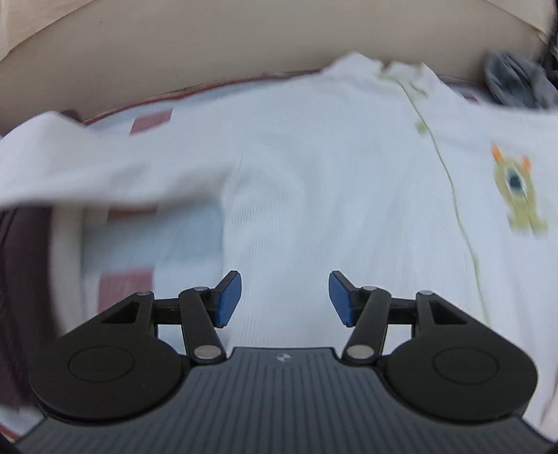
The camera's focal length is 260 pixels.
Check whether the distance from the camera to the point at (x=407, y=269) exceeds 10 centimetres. yes
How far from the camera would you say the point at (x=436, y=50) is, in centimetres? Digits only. 36.3
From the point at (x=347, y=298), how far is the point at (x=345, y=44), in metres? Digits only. 0.417
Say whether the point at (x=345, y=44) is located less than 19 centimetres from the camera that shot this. no
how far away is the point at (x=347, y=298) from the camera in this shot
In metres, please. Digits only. 0.111
